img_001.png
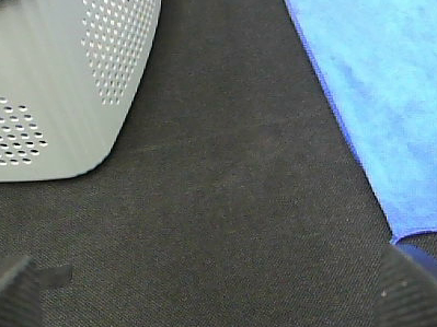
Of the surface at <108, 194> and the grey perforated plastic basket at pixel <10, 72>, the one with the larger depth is the surface at <108, 194>.
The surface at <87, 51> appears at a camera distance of 38.6 cm.
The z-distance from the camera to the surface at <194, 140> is 46.6 cm.
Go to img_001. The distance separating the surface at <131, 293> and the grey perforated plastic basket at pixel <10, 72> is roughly 17.2 cm.
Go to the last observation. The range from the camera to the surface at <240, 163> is 44.8 cm.
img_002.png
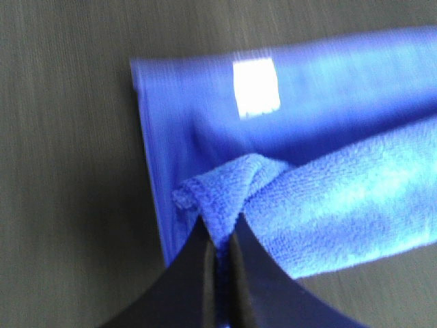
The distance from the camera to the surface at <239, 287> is 7.4 cm.
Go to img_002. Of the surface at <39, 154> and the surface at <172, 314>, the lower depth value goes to the surface at <172, 314>.
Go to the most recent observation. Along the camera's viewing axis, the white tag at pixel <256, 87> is 19.1 cm out.
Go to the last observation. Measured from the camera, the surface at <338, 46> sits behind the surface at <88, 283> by 3.3 cm.
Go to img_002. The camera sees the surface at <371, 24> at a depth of 21.1 cm.
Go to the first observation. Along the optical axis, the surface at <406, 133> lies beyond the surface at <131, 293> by 7.0 cm.
